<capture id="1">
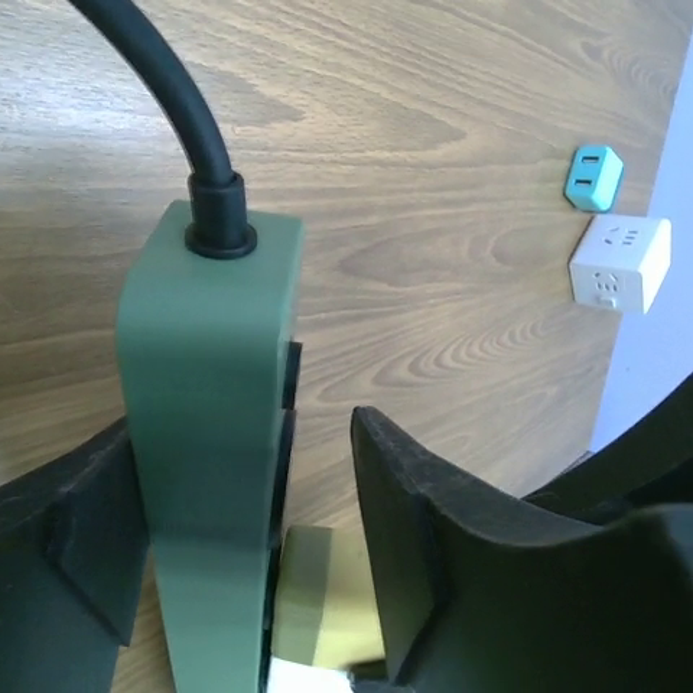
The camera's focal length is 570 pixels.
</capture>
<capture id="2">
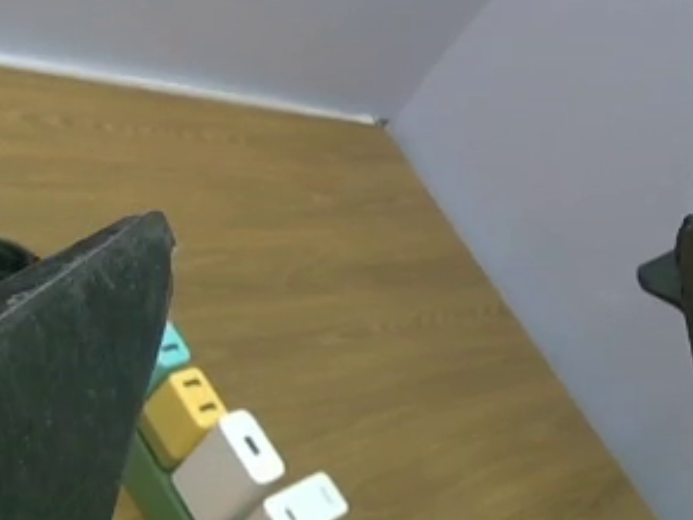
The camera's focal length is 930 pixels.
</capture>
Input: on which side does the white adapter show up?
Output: left
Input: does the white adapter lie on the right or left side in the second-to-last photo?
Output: right
